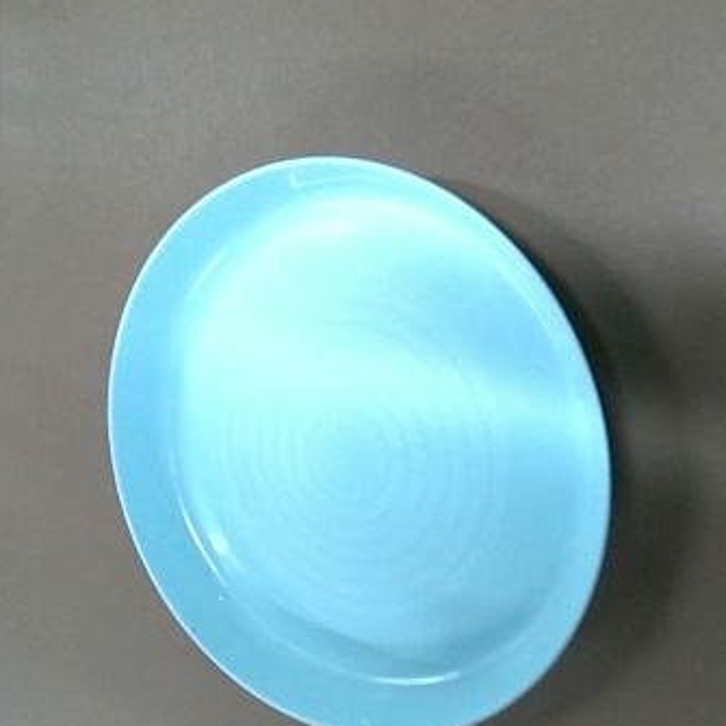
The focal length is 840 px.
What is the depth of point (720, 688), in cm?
23.4
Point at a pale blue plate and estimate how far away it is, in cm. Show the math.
Position in the image: (356, 421)
Edges: (245, 174), (473, 722)
Apparent size = sqrt((473 - 245)^2 + (722 - 174)^2) = 594 px
Physical size ≈ 18.3 cm
Distance from the camera = focal length * physical size / apparent size = 840 * 18.3 / 594 = 25.9 cm
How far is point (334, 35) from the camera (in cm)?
24.8
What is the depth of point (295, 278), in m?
0.27
